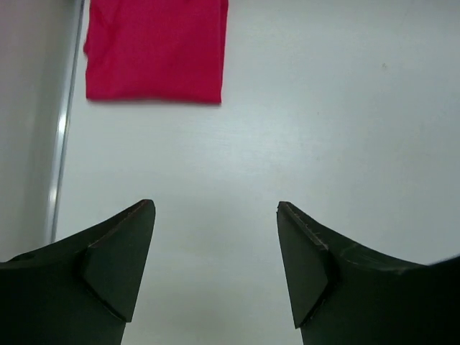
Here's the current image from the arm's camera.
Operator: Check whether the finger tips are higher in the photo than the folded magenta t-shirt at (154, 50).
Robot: no
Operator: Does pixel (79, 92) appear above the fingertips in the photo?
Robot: yes
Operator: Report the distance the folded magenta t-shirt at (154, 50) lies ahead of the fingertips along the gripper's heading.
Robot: 35.5 centimetres
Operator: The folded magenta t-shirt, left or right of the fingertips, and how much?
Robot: left: 10.8 centimetres
